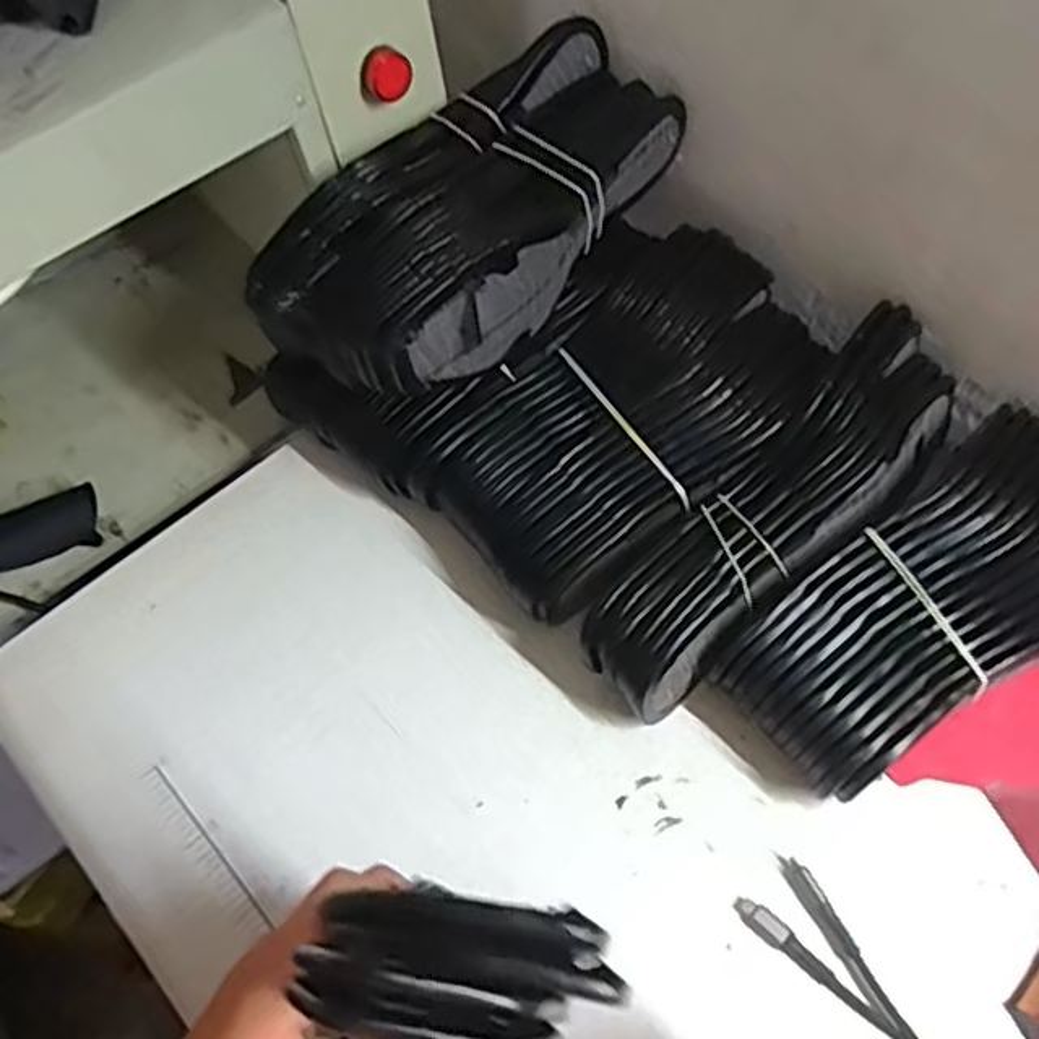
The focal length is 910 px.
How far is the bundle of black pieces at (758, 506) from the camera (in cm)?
50.7
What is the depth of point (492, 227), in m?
0.498
